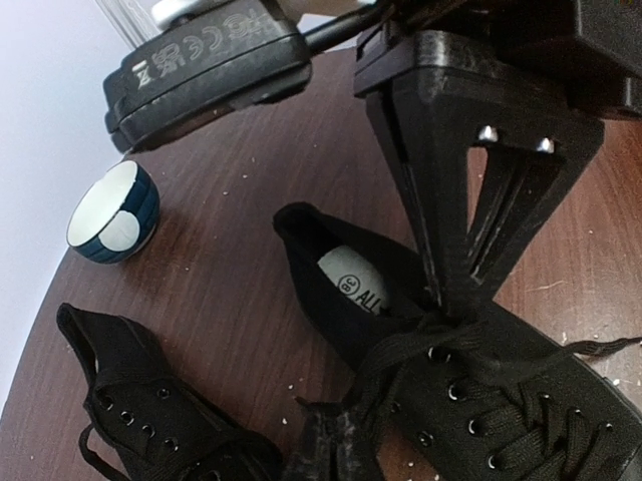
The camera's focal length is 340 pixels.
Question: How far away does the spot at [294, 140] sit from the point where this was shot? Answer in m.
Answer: 0.325

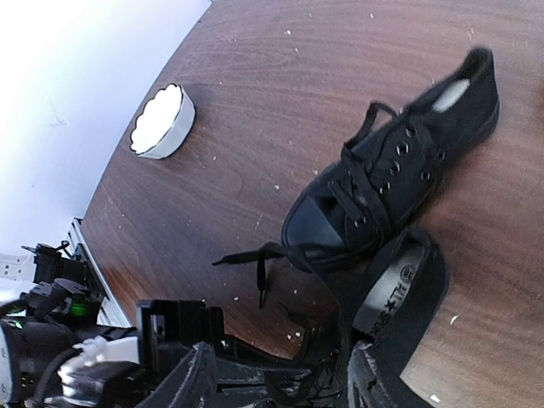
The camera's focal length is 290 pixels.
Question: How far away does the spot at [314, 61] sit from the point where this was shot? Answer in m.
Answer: 0.360

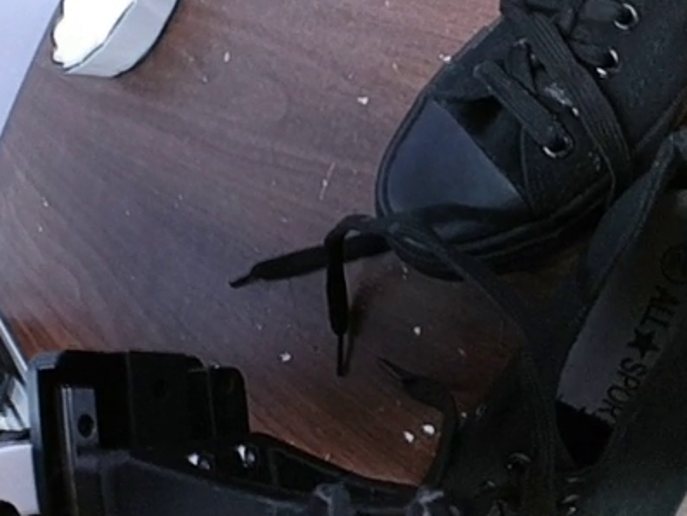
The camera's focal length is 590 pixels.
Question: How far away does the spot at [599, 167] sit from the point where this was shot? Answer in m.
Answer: 0.176

